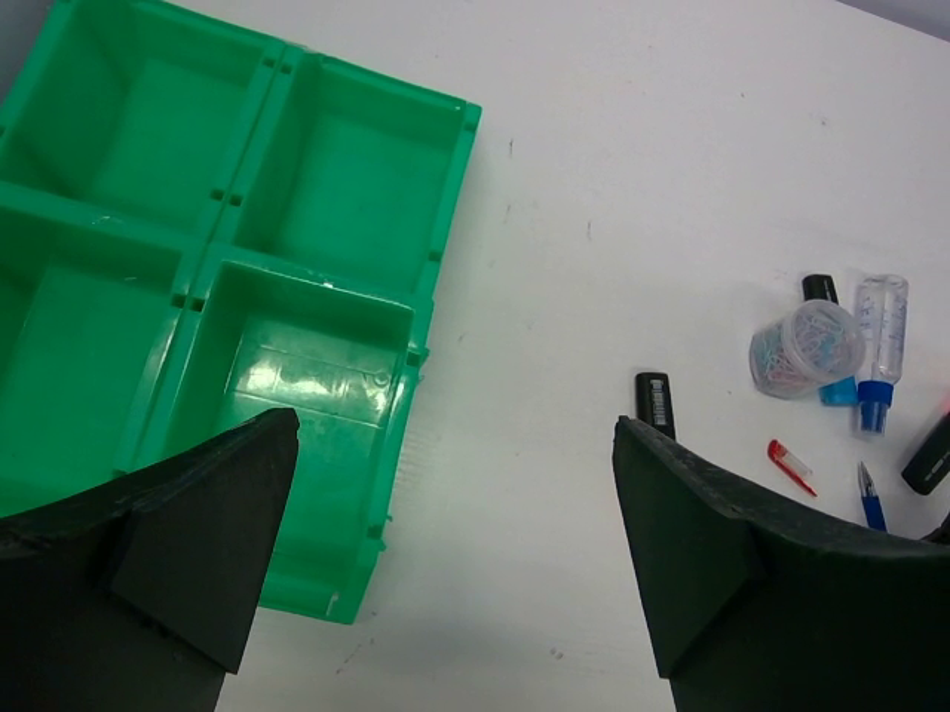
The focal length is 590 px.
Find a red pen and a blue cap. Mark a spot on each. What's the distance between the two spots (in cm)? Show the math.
Red pen: pixel (780, 456), depth: about 42.5 cm
Blue cap: pixel (876, 393), depth: about 43.4 cm
Difference in the image plane: about 9.0 cm
Depth difference = 43.4 - 42.5 = 0.9 cm
Straight-line distance = sqrt(difference in the image plane^2 + depth difference^2) = sqrt(9.0^2 + 0.9^2) = 9.0 cm
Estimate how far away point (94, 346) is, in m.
0.348
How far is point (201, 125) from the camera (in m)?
0.394
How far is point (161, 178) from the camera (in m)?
0.380
